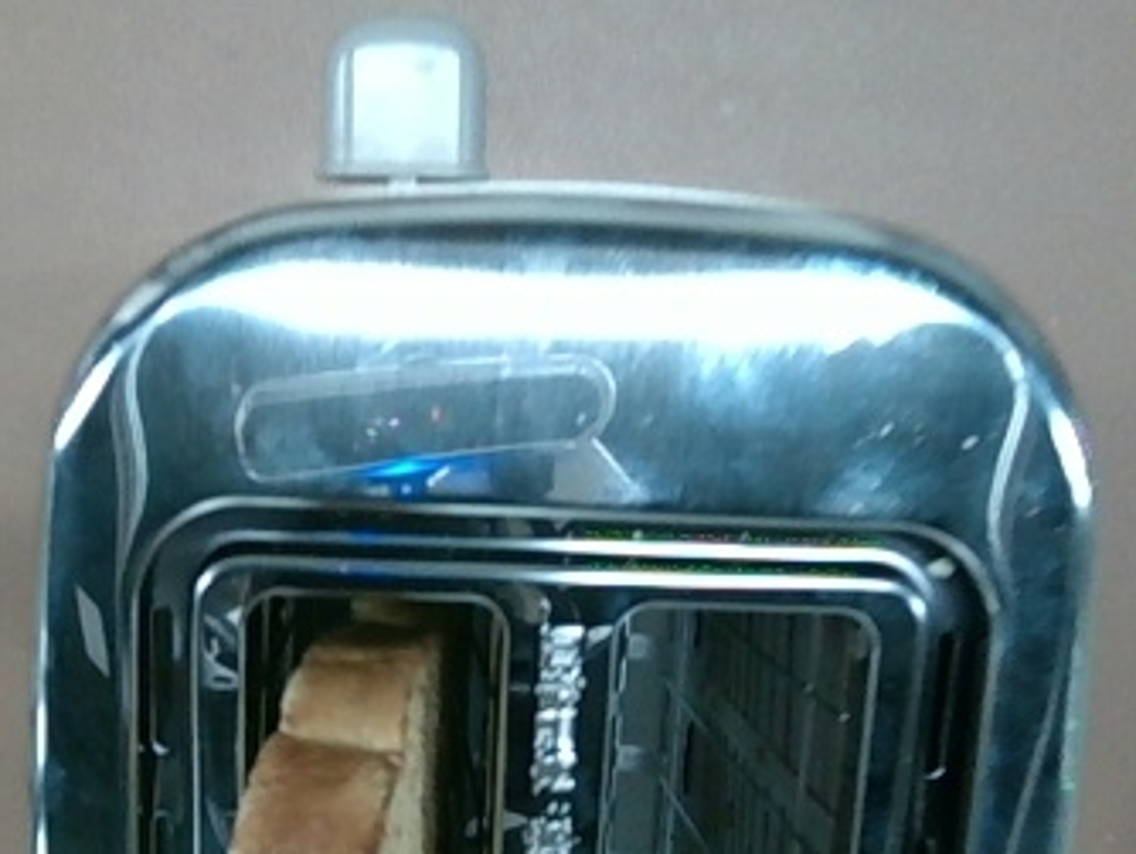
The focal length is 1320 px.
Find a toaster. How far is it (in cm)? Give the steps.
Location: (726, 478)
Opposite edges: (39, 664), (1069, 811)
Apparent span = sqrt((1069 - 39)^2 + (811 - 664)^2) = 1040 px
Actual span ≈ 14.9 cm
Depth = focal length * actual span / apparent span = 1320 * 14.9 / 1040 = 18.9 cm
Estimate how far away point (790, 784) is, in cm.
22.2
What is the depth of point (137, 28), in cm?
34.1
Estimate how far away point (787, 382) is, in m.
0.174
